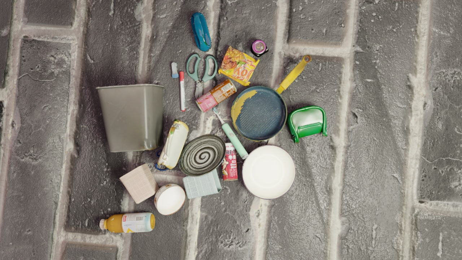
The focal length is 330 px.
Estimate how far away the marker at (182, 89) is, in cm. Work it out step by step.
Edges: (181, 71), (183, 111)
Physical size parallel to the image plane ~ 14.8 cm
Size in pixels = sqrt((183 - 181)**2 + (111 - 71)**2) = 40 px
Depth = focal length * physical size / size in pixels = 330 * 14.8 / 40 = 122.1 cm
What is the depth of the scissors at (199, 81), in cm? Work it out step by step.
Edges: (195, 52), (195, 98)
Physical size parallel to the image plane ~ 16.7 cm
Size in pixels = 98 - 52 = 46 px
Depth = focal length * physical size / size in pixels = 330 * 16.7 / 46 = 119.8 cm
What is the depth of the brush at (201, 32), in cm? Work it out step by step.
Edges: (195, 12), (206, 51)
Physical size parallel to the image plane ~ 14.5 cm
Size in pixels = sqrt((206 - 195)**2 + (51 - 12)**2) = 41 px
Depth = focal length * physical size / size in pixels = 330 * 14.5 / 41 = 116.7 cm
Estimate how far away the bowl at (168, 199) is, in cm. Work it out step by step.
Edges: (154, 199), (185, 199)
Physical size parallel to the image plane ~ 11.1 cm
Size in pixels = 185 - 154 = 31 px
Depth = focal length * physical size / size in pixels = 330 * 11.1 / 31 = 118.2 cm
